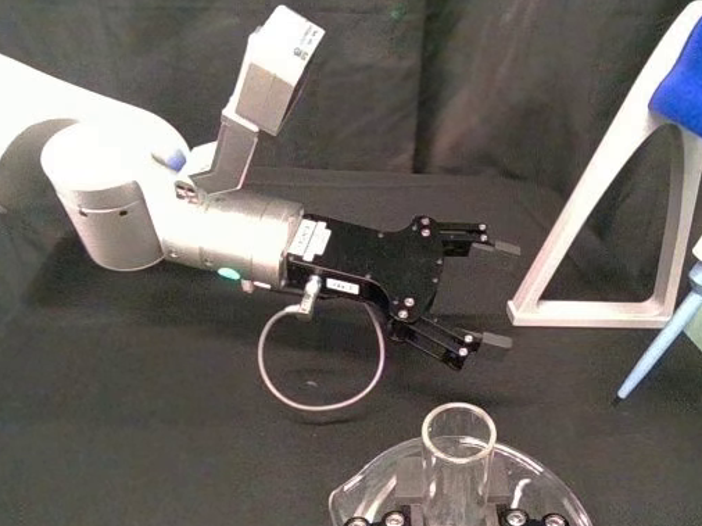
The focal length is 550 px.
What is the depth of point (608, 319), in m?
0.518
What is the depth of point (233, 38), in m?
0.647
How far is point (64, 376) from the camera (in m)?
0.390
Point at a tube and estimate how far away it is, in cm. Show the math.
Location: (457, 430)
Endpoints: (425, 494), (487, 494)
Apparent size = 487 - 425 = 62 px
True size ~ 1.6 cm
Depth = focal length * true size / apparent size = 550 * 1.6 / 62 = 14.2 cm
